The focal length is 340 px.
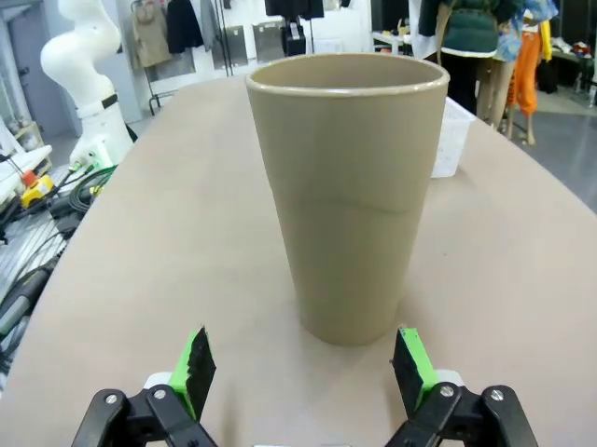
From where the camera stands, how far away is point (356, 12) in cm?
330.6

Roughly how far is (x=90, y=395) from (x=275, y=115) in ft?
0.707

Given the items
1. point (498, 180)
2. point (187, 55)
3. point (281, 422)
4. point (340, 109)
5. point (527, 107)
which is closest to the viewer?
point (340, 109)

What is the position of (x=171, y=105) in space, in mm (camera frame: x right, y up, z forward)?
(-297, 300, 708)

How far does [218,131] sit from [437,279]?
1.380ft

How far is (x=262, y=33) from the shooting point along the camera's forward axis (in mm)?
3355

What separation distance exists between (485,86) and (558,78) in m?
3.588

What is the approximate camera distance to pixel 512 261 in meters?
0.247

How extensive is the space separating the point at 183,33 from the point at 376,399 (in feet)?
12.992

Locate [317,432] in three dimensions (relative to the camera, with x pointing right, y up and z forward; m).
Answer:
(0.010, -0.109, 0.165)

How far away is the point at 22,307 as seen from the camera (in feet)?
1.263

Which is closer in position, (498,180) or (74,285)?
(74,285)

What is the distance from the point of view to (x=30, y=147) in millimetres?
2413

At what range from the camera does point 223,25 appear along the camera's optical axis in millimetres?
3215

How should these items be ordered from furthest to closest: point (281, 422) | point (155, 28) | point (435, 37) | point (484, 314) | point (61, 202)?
point (155, 28) > point (435, 37) > point (61, 202) > point (484, 314) > point (281, 422)

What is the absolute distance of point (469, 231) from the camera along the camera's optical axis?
0.282 metres

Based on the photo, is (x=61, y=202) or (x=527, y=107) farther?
(x=527, y=107)

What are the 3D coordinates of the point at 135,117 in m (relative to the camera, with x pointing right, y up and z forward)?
(-1.890, 1.354, 3.439)

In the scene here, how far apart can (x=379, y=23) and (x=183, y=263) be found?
163.06 inches

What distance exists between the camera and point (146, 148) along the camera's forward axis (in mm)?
508

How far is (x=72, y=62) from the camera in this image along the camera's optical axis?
0.557 m

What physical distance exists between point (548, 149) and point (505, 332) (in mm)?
2920

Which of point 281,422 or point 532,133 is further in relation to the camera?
point 532,133
